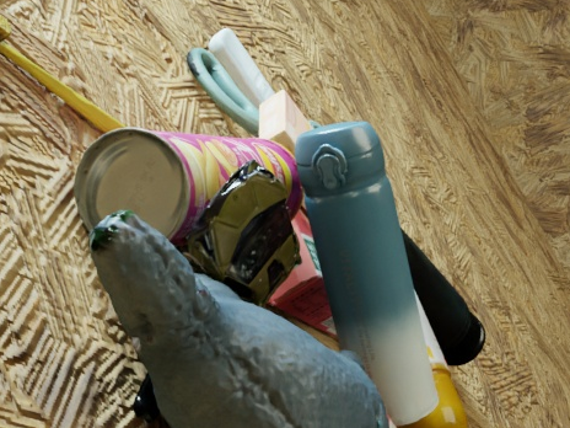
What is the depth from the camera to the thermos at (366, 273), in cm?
80.2
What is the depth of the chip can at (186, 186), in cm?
71.1
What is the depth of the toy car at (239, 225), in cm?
66.6
